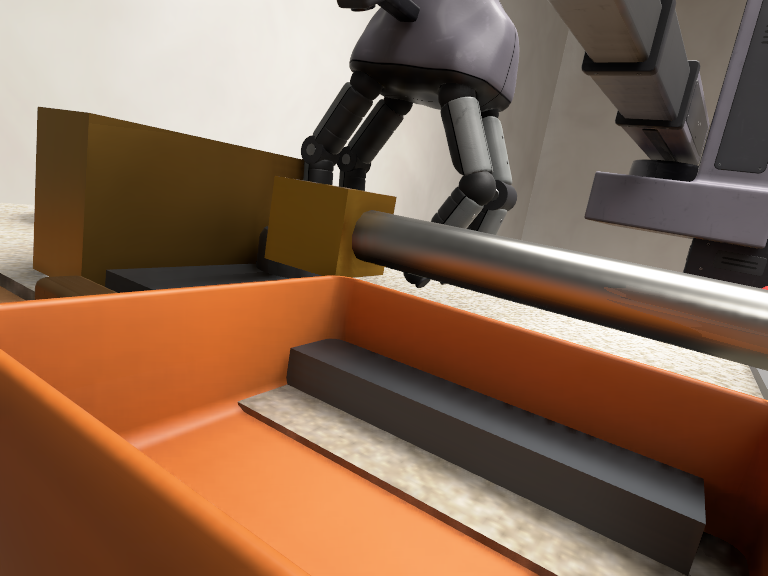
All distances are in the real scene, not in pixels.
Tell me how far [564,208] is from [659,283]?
12.436 feet

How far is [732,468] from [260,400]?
4.69 inches

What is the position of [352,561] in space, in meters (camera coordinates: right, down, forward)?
(-0.006, 0.050, 0.089)

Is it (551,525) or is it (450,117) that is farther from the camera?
(450,117)

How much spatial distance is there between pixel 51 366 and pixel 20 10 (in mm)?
1082

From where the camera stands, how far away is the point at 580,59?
11.552 ft

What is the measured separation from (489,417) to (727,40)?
3966 mm

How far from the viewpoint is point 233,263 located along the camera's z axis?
276mm

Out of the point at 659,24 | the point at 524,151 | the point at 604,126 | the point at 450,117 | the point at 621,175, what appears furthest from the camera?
the point at 604,126

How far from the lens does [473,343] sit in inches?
5.59

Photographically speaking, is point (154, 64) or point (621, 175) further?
point (154, 64)

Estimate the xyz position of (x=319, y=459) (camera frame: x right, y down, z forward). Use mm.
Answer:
(-16, 42, 119)

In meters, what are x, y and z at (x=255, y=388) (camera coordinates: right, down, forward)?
(-0.038, 0.030, 0.143)

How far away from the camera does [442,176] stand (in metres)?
2.34

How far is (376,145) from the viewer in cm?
32.2

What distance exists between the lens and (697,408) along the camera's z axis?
0.371ft

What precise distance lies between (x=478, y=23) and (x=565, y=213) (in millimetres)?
3686

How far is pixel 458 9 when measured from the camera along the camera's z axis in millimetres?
244

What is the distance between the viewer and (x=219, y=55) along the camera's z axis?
1.20m

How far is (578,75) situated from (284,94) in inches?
114.64

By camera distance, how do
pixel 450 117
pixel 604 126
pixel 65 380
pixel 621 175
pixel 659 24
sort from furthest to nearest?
pixel 604 126
pixel 621 175
pixel 659 24
pixel 450 117
pixel 65 380

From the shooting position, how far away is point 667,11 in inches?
20.05
